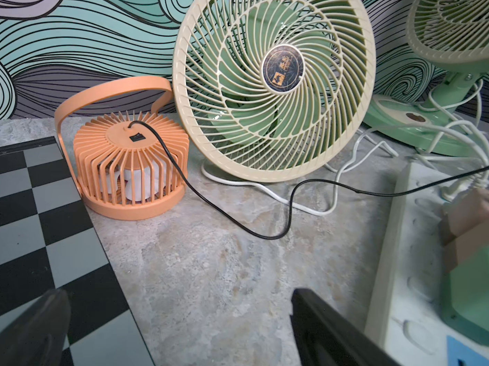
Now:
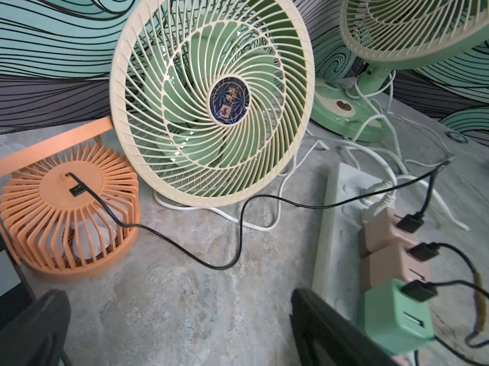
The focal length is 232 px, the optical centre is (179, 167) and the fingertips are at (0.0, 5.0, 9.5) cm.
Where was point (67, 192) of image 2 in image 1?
[127, 138]
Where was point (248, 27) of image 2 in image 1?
[304, 3]
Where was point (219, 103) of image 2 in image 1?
[273, 70]
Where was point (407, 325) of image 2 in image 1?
out of view
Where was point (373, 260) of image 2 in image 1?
[460, 242]
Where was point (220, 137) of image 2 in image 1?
[272, 104]
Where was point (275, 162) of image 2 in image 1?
[331, 142]
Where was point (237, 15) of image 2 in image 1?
out of view
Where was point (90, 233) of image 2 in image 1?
[142, 172]
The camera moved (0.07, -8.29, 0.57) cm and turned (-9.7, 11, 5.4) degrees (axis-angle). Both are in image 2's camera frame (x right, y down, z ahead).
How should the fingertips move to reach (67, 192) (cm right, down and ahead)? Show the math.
Match in image 1: (127, 138)
Lens distortion: small
Corrected for the turn = (127, 138) rotated by (9.7, -11, -5.4) degrees = (70, 101)
Disparity in y = 101 − 192 = -91 px
Pixels from centre = 101 − 167 = -66 px
Depth = (focal length × move down − pixels from centre × move ahead) / disparity = (232 × (-8.29) − (-66) × 0.57) / (-91) = (-1923.28 − (-37.62)) / (-91) = -1885.66 / (-91) = 20.7 cm
Right of the camera = (x − centre x) × depth / focal length = (67 − 179) × 20.7 / 232 = -10.0 cm
Down from the camera = (y − centre y) × depth / focal length = (192 − 167) × 20.7 / 232 = 2.2 cm
From the fingertips = (right, down, depth) − fingertips = (-10.0, 2.2, 20.7) − (0.0, 5.0, 9.5) = (-10.0, -2.8, 11.2) cm
Would closing now pinch that exact spot? no
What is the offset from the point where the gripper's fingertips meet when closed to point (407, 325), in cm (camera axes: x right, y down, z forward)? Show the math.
Match in image 1: out of view, so can't triangulate
Depth by eye ≈ 16.4 cm
Right of the camera ≈ 16.3 cm
Down from the camera ≈ 10.5 cm
From the fingertips = (right, down, depth) − fingertips = (16.3, 10.5, 16.4) − (0.0, 5.0, 9.5) = (16.3, 5.5, 6.9) cm
Would closing now pinch that exact spot? no
